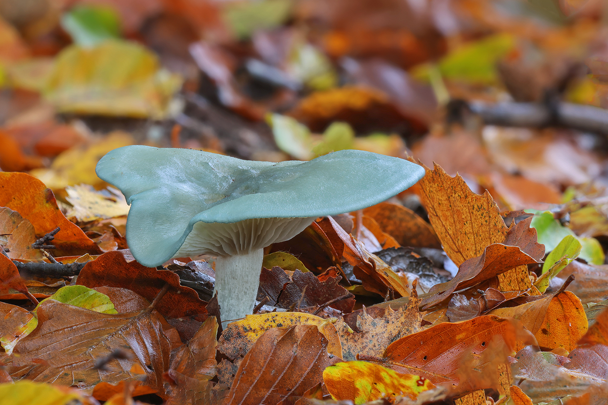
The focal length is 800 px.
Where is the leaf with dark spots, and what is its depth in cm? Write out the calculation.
Position in the image: (143, 283)
Endpoints: (87, 263), (206, 310)
Span in pixels = sqrt((206 - 87)^2 + (310 - 263)^2) = 128 px
Actual span ≈ 3.1 cm
Distance = focal length * actual span / span in pixels = 800 * 3.1 / 128 = 19.4 cm
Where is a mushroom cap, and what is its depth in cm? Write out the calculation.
Position in the image: (239, 191)
Endpoints: (103, 179), (423, 174)
Span in pixels = sqrt((423 - 103)^2 + (179 - 174)^2) = 320 px
Actual span ≈ 6.9 cm
Distance = focal length * actual span / span in pixels = 800 * 6.9 / 320 = 17.2 cm
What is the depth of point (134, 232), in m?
0.167
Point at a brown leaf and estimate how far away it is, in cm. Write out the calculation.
Position in the image: (90, 347)
Endpoints: (15, 348), (170, 346)
Span in pixels = sqrt((170 - 15)^2 + (348 - 346)^2) = 155 px
Actual span ≈ 3.4 cm
Distance = focal length * actual span / span in pixels = 800 * 3.4 / 155 = 17.5 cm
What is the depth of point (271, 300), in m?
0.203
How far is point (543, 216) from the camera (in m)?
0.241
